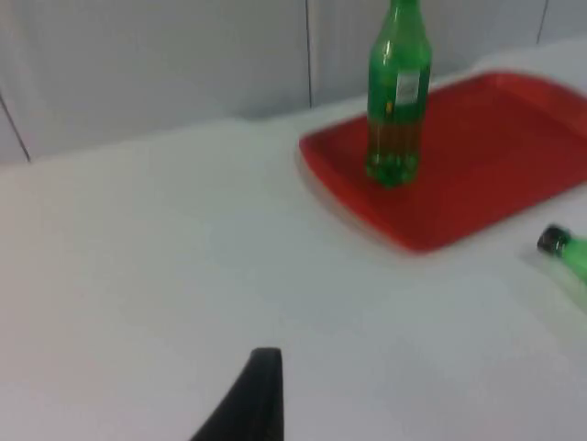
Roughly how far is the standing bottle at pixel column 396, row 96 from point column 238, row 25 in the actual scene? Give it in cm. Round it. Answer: 26
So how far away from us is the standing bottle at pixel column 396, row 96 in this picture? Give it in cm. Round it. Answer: 58
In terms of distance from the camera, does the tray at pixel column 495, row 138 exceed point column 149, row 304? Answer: Yes
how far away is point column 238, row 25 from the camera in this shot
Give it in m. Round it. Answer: 0.72
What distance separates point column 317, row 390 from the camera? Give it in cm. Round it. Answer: 47
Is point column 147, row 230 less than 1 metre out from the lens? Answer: Yes
